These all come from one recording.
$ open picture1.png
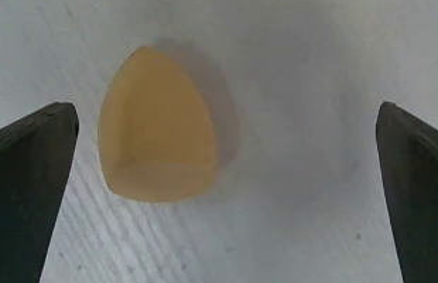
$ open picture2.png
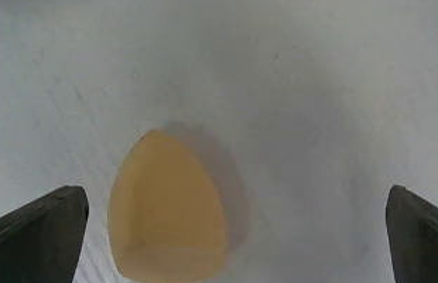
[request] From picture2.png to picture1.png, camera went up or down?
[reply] down
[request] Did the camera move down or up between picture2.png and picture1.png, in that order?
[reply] down
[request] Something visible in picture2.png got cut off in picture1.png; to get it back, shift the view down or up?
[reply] up
